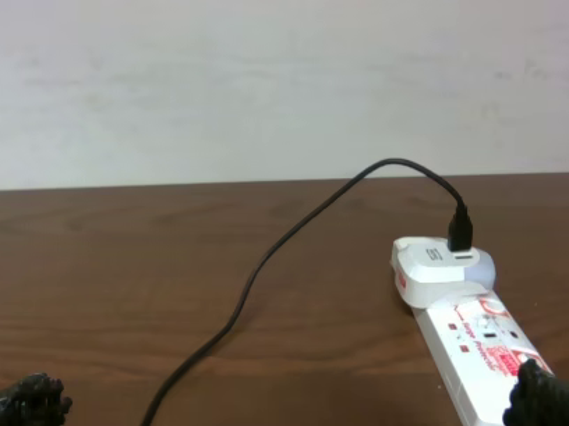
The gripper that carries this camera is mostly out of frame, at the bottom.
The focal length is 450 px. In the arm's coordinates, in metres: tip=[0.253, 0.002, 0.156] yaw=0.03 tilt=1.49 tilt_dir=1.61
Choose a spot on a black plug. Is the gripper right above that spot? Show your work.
Black plug: pixel (460, 235)
Going straight down, the gripper lands: below the image
Error right in the image ≈ 0.132 m
Error up in the image ≈ 0.236 m
Image right, in the arm's axes = (cos(yaw), sin(yaw)) = (cos(0.03), sin(0.03)) = (1.000, 0.030)
Image up, in the arm's axes = (-sin(yaw), cos(yaw)) = (-0.030, 1.000)
Move = error right * image right + error up * image up = 0.132 * (1.000, 0.030) + 0.236 * (-0.030, 1.000) = (0.125, 0.240) m
Target = tip + move = (0.253, 0.002) + (0.125, 0.240) = (0.378, 0.242) m
Length of the move = sqrt(0.125^2 + 0.240^2) = 0.271 m
Lined up (within 0.02 m)? 0.271 >= 0.02, so no
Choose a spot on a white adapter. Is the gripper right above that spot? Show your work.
White adapter: pixel (479, 343)
Going straight down, the gripper lands: below the image
Error right in the image ≈ 0.129 m
Error up in the image ≈ 0.169 m
Image right, in the arm's axes = (cos(yaw), sin(yaw)) = (cos(0.03), sin(0.03)) = (1.000, 0.030)
Image up, in the arm's axes = (-sin(yaw), cos(yaw)) = (-0.030, 1.000)
Move = error right * image right + error up * image up = 0.129 * (1.000, 0.030) + 0.169 * (-0.030, 1.000) = (0.124, 0.173) m
Target = tip + move = (0.253, 0.002) + (0.124, 0.173) = (0.377, 0.175) m
Length of the move = sqrt(0.124^2 + 0.173^2) = 0.213 m
Lined up (within 0.02 m)? 0.213 >= 0.02, so no
